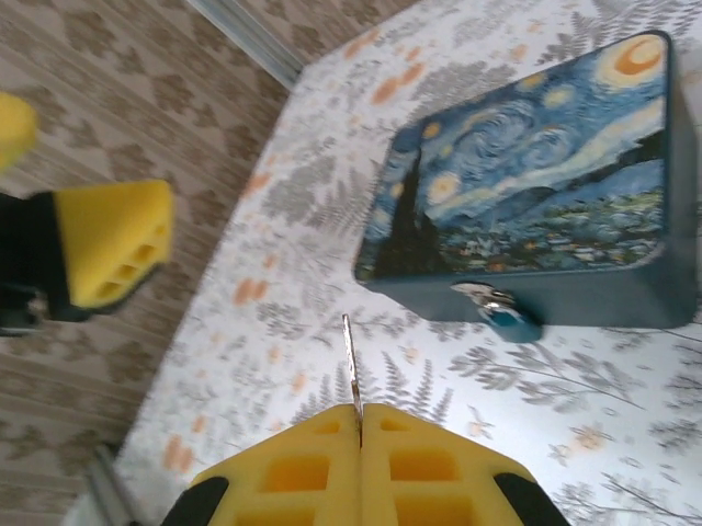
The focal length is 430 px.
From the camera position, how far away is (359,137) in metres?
0.515

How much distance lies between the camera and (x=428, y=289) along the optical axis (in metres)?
0.247

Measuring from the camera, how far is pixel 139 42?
676 mm

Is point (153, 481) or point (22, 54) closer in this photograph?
point (153, 481)

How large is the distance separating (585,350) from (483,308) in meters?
0.058

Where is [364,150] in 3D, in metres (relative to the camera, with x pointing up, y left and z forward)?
(0.128, -0.012, 0.491)

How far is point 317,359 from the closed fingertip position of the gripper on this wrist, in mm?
297

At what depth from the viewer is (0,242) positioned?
181mm

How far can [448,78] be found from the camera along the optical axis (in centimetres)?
44.0

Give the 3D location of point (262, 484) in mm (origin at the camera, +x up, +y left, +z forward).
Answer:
(-34, 14, 64)

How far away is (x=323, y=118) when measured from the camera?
614 mm

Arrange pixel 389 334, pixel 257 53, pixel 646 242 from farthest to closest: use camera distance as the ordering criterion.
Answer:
pixel 257 53 > pixel 389 334 > pixel 646 242

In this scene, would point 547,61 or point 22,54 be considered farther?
point 22,54

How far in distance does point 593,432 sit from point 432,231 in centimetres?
13.1

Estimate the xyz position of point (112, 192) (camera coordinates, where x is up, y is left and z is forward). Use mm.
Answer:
(30, 105, 184)

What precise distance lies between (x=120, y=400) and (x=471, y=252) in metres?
0.654

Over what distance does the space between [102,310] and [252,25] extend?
2.398ft

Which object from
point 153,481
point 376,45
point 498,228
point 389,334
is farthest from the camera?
point 376,45

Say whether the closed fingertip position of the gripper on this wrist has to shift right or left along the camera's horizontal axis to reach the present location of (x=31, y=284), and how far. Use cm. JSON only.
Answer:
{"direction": "left", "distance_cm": 14.5}

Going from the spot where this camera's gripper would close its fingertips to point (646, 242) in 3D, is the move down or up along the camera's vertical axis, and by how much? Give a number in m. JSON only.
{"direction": "up", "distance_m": 0.043}

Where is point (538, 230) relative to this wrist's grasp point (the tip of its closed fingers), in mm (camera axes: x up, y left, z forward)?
(50, -84, 105)

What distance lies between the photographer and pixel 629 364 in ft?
0.702

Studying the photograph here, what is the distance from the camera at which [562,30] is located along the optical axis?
355 mm

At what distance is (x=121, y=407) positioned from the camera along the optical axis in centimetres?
66.5

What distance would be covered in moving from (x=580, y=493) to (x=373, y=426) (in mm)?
182

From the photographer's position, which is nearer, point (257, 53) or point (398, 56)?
point (398, 56)

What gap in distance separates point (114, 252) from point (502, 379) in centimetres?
21.9
